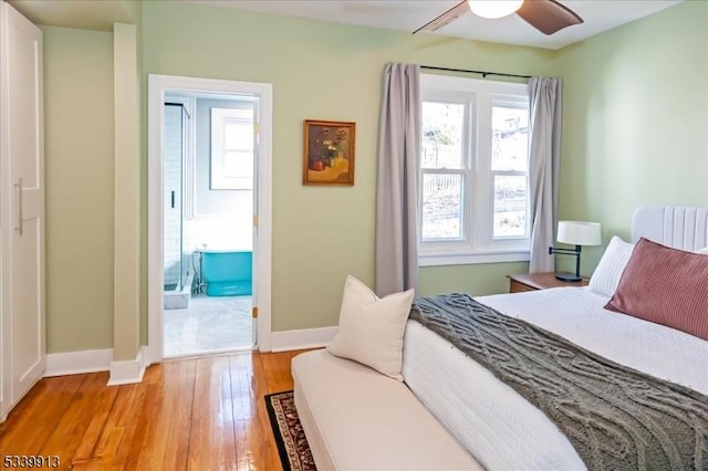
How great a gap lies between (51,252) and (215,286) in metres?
2.67

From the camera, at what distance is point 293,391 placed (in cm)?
278

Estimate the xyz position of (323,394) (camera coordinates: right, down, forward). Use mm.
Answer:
(-139, 725, 2088)

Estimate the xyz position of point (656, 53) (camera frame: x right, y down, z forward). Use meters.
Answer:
(2.20, -1.33, 3.33)

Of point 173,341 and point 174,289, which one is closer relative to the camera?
point 173,341

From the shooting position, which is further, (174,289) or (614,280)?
(174,289)

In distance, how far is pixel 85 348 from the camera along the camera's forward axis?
322cm

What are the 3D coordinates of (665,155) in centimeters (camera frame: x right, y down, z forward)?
(225, -58, 330)

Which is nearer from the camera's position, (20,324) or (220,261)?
(20,324)

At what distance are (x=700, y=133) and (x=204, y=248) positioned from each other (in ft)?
16.8

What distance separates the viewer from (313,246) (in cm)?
370

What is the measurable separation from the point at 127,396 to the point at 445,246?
2744mm

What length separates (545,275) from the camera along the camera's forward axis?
3.97 m

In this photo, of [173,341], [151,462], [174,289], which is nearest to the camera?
[151,462]

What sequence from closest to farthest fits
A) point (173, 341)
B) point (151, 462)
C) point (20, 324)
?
point (151, 462) → point (20, 324) → point (173, 341)

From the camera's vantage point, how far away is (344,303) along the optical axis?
2.50 m

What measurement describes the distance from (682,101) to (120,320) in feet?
13.6

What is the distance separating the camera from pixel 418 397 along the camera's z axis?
2.06 meters

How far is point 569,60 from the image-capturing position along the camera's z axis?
4.13 meters

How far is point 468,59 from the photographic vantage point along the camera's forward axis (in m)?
4.00

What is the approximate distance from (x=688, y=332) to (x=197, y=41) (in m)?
3.51

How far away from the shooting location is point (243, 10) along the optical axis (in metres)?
3.39

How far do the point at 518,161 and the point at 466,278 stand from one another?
1203mm
